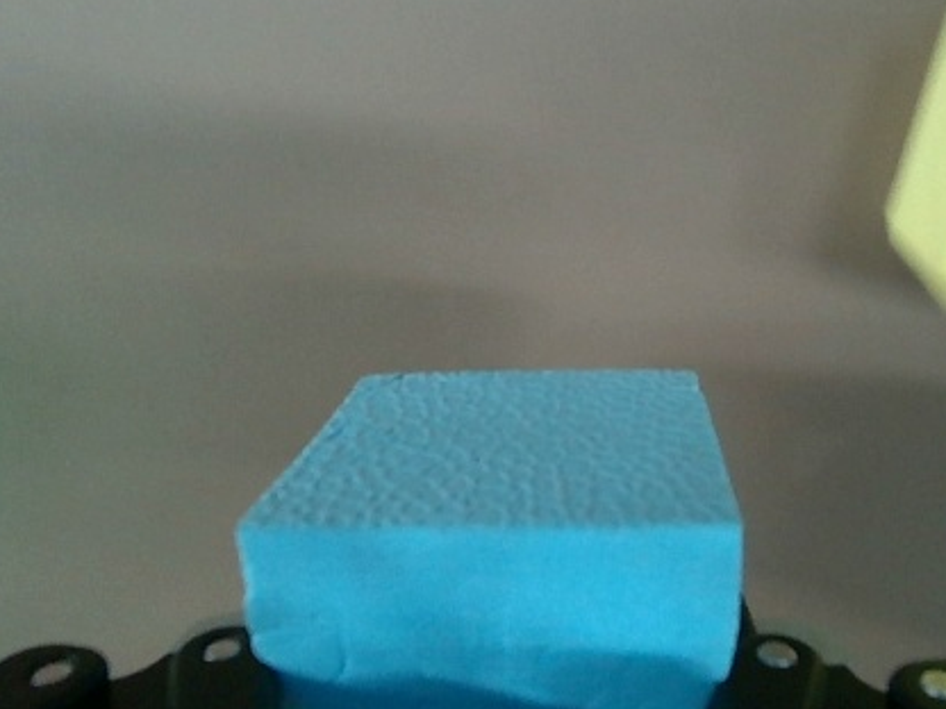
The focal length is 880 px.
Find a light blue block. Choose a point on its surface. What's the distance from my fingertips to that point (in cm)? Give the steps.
Where the fingertips would meet: at (527, 597), depth ~ 16.4 cm
Light blue block: at (517, 539), depth ~ 10.7 cm
Ahead = object depth - fingertip depth = 10.7 - 16.4 = -5.7 cm
Right of the fingertips ~ 0.2 cm
Down from the fingertips ~ -2.9 cm
Straight-line distance = sqrt(ahead**2 + right**2 + down**2) = sqrt((-5.7)**2 + 0.2**2 + (-2.9)**2) = 6.4 cm
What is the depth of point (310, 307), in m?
0.280
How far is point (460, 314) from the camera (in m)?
0.275
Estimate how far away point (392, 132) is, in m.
0.261
